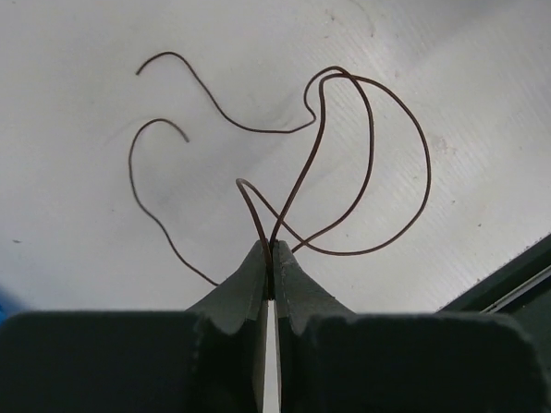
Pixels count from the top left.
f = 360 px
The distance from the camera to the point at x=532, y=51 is 248 millimetres.
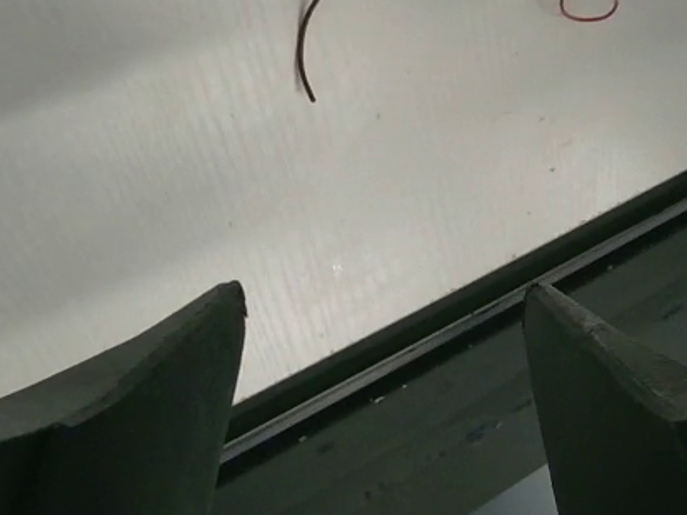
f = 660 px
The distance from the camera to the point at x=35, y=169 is 206 millimetres.
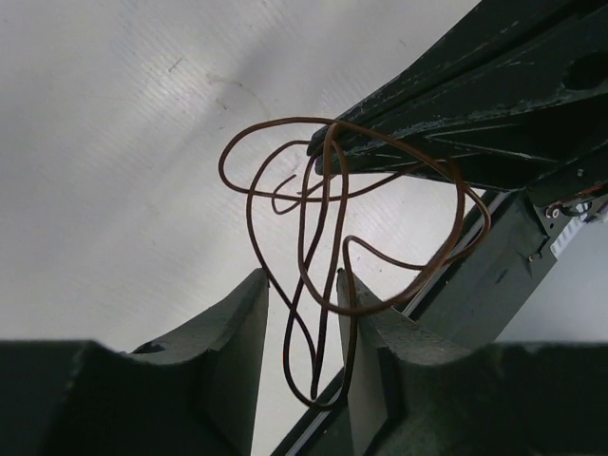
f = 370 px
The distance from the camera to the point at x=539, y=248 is 417 millimetres.
